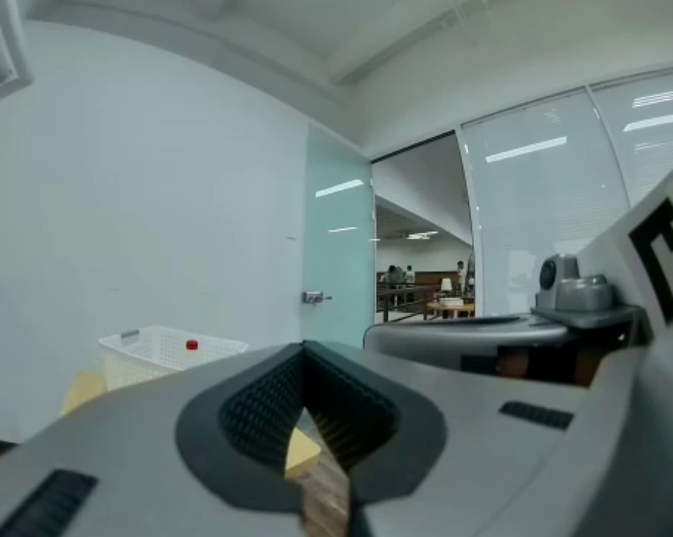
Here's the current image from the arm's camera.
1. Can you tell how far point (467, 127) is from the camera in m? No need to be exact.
1.5 metres
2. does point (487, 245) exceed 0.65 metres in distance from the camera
yes
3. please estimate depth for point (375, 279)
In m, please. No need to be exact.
2.1 metres
